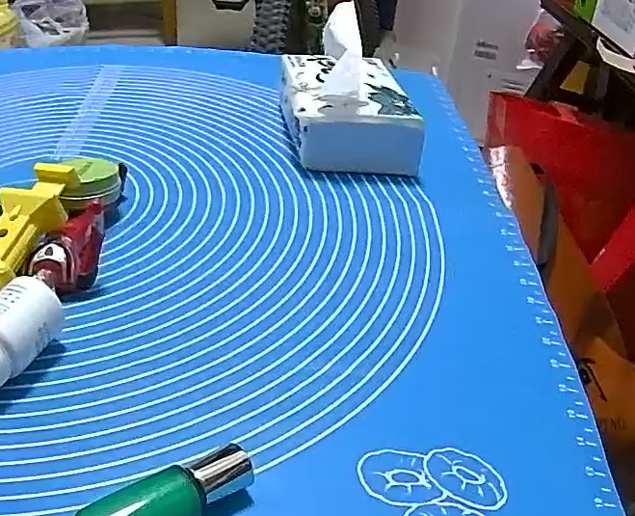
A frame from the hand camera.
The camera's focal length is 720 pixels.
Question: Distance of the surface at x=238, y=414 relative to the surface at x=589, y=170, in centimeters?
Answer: 96.5

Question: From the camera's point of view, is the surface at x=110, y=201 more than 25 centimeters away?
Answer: yes

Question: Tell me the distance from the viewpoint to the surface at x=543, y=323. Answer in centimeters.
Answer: 43.5

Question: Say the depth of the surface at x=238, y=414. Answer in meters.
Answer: 0.337

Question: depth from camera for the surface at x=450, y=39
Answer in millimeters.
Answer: 1638

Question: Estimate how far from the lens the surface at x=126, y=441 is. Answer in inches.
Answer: 12.3

